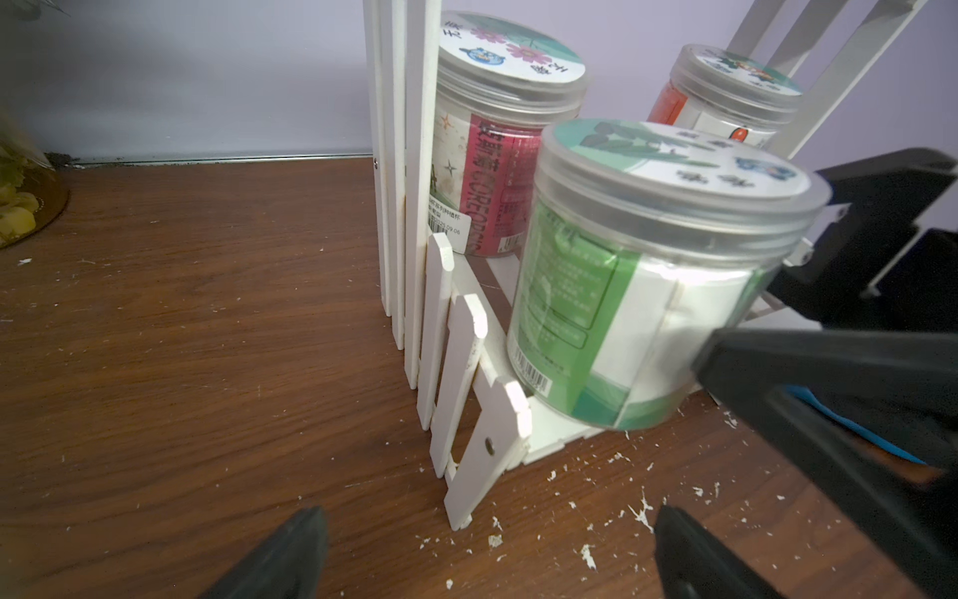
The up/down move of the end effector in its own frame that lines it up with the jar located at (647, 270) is 6 cm up.
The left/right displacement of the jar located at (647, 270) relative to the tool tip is 4 cm to the right.
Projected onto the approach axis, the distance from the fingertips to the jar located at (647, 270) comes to 2 cm.
